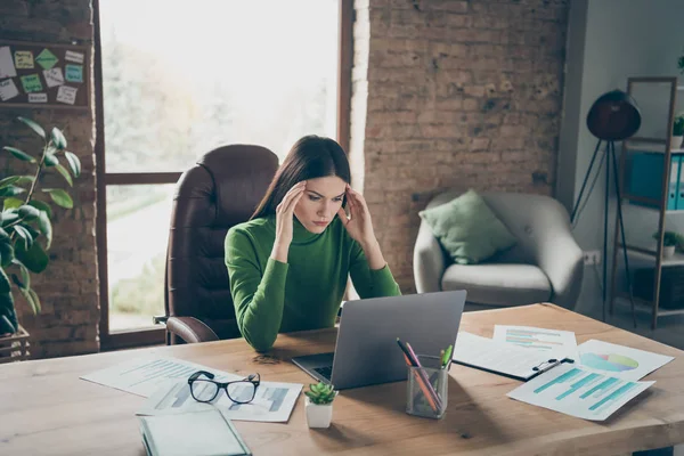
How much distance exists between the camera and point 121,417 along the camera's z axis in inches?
53.9

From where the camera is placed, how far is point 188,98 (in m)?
3.94

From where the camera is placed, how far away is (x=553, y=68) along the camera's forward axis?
15.1 feet

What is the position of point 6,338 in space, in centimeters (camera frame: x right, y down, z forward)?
(-136, 45, 300)

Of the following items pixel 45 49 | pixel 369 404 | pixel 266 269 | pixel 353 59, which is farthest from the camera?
pixel 353 59

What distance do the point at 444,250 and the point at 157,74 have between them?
1.78 m

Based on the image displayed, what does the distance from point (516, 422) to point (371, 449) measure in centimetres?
31

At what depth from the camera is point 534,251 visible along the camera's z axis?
13.3 ft

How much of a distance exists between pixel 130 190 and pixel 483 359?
103 inches

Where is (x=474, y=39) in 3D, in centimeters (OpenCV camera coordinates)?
(78, -111, 436)

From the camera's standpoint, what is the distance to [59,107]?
3.45 m

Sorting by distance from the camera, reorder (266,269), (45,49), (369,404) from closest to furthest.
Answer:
(369,404)
(266,269)
(45,49)

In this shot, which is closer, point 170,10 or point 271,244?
point 271,244

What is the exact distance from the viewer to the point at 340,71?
13.9 ft

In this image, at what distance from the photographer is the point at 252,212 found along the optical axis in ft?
7.96

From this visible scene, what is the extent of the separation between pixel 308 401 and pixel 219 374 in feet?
1.00

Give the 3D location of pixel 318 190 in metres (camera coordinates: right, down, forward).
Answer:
(-0.06, -0.10, 2.02)

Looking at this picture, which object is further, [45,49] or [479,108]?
[479,108]

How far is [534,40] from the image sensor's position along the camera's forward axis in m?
4.52

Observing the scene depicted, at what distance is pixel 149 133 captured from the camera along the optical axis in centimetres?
387

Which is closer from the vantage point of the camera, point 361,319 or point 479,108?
point 361,319

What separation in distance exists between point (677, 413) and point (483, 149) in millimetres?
3156

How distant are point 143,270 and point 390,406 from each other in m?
2.75
